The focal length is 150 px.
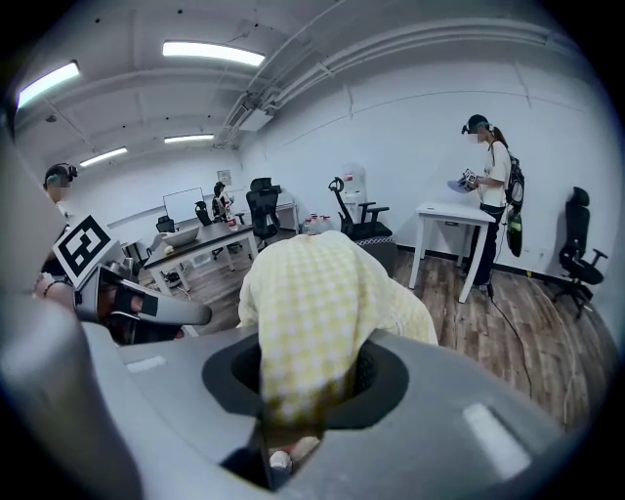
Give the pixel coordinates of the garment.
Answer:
(312, 293)

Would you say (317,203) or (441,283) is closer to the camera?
(441,283)

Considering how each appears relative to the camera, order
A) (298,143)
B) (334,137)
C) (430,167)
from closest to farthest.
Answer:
1. (430,167)
2. (334,137)
3. (298,143)

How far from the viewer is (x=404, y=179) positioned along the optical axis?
1.620 meters

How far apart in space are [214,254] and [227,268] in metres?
0.911

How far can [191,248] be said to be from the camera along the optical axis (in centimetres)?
79.5

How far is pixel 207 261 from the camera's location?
2505mm

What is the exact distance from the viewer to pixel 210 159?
12.446 ft

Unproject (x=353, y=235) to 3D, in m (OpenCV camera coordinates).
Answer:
(0.468, -0.129, 1.607)

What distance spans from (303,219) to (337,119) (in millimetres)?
2006

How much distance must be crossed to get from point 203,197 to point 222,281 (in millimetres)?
3654

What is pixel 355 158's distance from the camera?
1.975m

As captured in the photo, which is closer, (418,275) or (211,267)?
(418,275)

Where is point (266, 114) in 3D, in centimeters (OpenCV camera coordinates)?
(-94.8, -280.8, 243.2)

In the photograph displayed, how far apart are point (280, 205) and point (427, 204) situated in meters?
2.574

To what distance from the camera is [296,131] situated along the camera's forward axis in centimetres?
253.8

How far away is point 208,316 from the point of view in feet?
0.450

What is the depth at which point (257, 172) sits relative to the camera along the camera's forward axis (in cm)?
393.8
